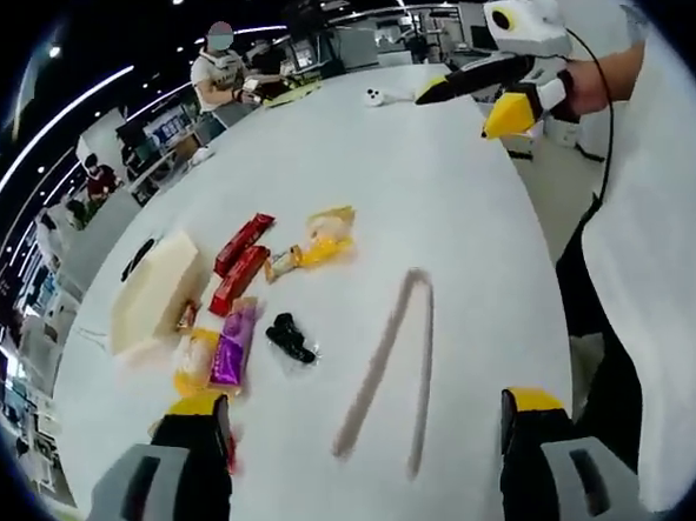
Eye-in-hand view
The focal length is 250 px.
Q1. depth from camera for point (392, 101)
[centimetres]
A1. 55.8

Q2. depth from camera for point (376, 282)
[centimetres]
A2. 20.1

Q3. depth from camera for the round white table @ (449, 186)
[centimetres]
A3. 25.9

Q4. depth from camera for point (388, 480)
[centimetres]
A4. 10.3

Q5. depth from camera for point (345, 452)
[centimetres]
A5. 12.2

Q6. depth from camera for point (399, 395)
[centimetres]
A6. 13.8

